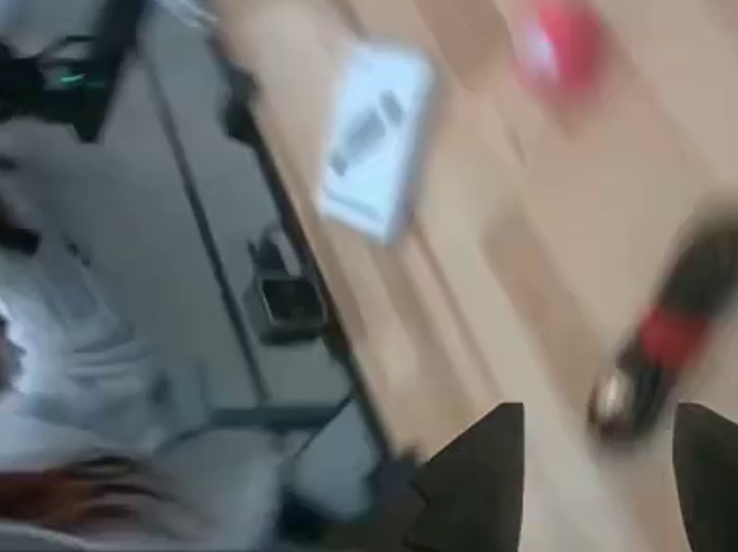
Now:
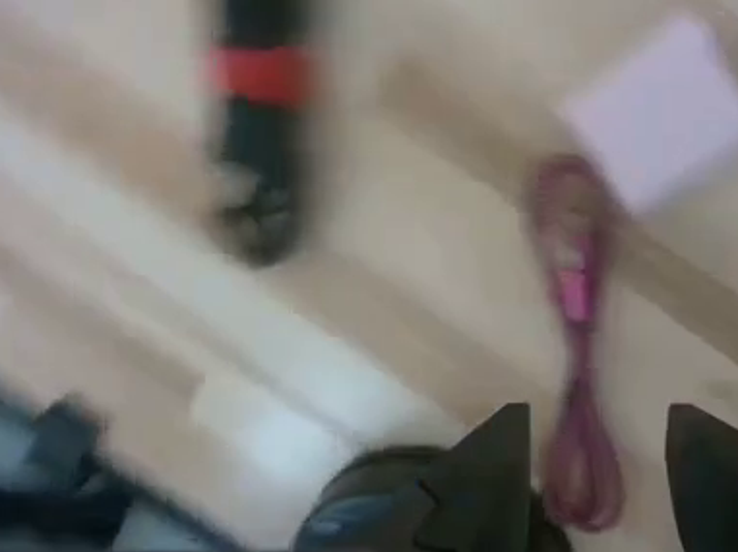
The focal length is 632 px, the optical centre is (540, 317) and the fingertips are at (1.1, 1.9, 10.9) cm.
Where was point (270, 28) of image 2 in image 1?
[694, 306]
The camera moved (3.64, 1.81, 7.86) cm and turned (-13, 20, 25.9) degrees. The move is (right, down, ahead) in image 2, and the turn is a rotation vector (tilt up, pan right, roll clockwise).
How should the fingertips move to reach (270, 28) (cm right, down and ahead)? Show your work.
Same point in image 1: (694, 306)
Lens distortion: small
With the camera's turn undone = (694, 306) rotated by (13, -20, -25.9) degrees = (425, 146)
Shift in x = 425 − 270 = 155 px
Pixels from centre = 425 − 540 = -115 px
Depth = (focal length × move right − pixels from centre × move ahead) / shift = (632 × 3.64 − (-115) × 7.86) / 155 = (2300.48 − (-903.9)) / 155 = 3204.38 / 155 = 20.7 cm
Right of the camera = (x − centre x) × depth / focal length = (270 − 540) × 20.7 / 632 = -8.8 cm
Down from the camera = (y − centre y) × depth / focal length = (28 − 317) × 20.7 / 632 = -9.5 cm
Offset = (right, down, depth) − fingertips = (-8.8, -9.5, 20.7) − (1.1, 1.9, 10.9) = (-9.9, -11.4, 9.8) cm
Between the fingers? no
